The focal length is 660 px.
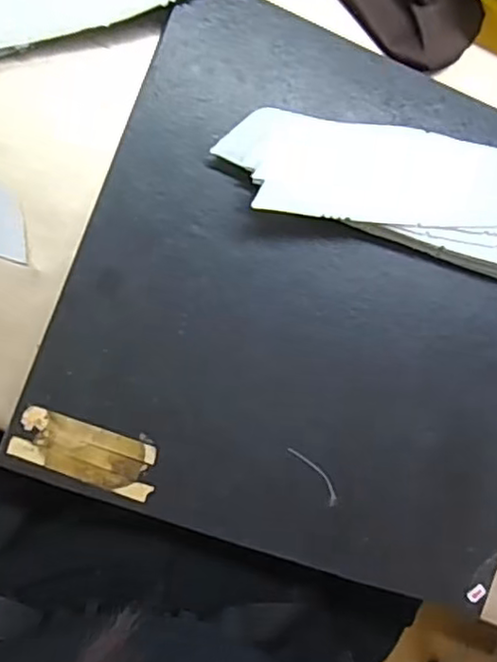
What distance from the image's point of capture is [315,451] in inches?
15.61

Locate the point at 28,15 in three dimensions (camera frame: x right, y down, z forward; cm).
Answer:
(-12.4, -17.9, 38.8)

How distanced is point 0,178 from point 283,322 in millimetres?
184

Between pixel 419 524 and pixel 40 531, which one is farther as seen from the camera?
pixel 40 531

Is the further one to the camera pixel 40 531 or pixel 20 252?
pixel 40 531

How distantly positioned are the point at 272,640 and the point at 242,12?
377 millimetres

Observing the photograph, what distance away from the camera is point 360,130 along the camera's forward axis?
0.375m

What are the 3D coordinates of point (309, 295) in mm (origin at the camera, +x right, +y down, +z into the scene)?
(36, -21, 390)

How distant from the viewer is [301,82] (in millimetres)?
390

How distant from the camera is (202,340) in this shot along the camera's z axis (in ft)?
1.276

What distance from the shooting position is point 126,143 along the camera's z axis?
38.8 cm

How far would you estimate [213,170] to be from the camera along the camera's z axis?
0.388 meters

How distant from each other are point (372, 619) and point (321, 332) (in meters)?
0.313

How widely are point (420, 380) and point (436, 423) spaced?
0.097ft

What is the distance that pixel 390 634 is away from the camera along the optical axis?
588 millimetres

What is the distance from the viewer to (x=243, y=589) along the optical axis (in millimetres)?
432

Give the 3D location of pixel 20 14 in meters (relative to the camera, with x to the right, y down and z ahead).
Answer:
(-0.129, -0.180, 0.387)

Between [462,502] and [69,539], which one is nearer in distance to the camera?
[462,502]

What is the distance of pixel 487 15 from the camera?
0.422m

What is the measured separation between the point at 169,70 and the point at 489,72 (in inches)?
8.17

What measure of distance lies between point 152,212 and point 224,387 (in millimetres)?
110
